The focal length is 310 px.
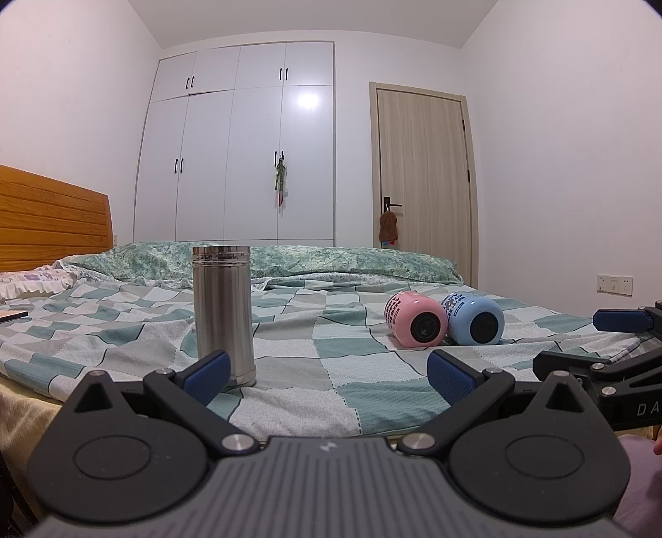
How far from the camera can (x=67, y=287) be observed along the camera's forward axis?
89.1cm

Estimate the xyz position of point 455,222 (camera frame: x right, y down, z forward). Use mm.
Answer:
(1072, -457, 2456)

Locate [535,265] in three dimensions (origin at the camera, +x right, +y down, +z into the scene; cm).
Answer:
(139.2, -6.9, 176.3)

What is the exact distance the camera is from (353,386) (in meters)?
0.299

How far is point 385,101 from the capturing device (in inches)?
92.73

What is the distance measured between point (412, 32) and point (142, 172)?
9.411ft

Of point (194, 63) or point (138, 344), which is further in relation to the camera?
point (194, 63)

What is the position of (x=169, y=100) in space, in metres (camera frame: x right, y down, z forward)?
(-1.475, -1.619, 2.242)

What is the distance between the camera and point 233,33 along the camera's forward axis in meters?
2.215

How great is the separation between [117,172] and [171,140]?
0.570m

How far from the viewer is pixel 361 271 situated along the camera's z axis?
1.180 meters

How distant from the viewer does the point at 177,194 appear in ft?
7.573

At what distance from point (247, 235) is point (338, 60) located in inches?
70.29

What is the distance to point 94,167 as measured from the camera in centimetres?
165.8

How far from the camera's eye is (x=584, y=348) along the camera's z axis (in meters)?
0.302

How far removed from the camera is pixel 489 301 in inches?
16.14

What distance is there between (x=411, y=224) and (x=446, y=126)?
39.50 inches

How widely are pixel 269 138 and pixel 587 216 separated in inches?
92.18

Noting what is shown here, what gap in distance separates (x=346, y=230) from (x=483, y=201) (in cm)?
124.0

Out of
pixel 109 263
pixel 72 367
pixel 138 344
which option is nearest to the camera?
pixel 72 367

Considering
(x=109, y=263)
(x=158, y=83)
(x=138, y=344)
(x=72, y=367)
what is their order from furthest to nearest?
(x=158, y=83) > (x=109, y=263) > (x=138, y=344) > (x=72, y=367)

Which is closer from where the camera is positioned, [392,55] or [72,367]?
[72,367]
